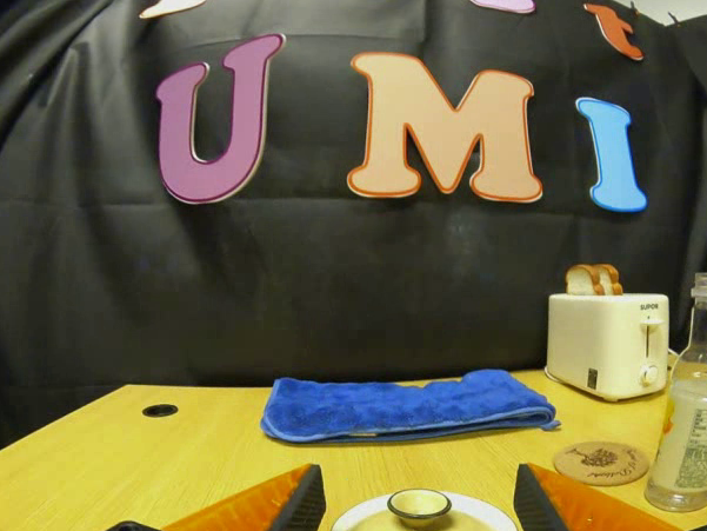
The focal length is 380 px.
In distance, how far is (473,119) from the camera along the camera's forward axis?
61.0cm

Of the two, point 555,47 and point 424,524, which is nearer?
point 424,524

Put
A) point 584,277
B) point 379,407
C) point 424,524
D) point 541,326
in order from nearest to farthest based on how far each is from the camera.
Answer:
point 424,524 → point 379,407 → point 584,277 → point 541,326

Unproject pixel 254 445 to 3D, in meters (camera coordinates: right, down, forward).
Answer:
(-0.116, 0.215, 0.357)

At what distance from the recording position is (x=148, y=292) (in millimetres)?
593

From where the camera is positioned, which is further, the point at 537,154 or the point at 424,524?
the point at 537,154

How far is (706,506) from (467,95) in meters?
0.745

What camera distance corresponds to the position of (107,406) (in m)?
0.449

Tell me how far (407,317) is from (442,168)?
0.951ft

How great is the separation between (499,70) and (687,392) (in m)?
0.720

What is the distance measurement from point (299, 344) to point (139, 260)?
33.1cm

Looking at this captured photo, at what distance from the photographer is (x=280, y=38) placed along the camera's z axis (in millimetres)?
490

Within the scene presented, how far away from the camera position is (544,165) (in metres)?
0.609

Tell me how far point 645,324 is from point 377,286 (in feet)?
1.347

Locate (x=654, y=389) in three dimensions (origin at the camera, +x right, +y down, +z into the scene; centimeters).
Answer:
(41.4, 18.7, 37.2)

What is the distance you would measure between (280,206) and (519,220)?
0.406 meters

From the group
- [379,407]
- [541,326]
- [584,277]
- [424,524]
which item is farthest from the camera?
[541,326]

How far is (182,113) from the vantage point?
1.887ft

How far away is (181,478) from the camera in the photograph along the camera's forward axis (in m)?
0.266

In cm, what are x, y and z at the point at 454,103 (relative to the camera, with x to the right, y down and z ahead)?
(16.9, -34.4, 61.6)

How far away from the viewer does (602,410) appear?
14.62 inches

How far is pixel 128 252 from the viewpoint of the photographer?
0.582 m
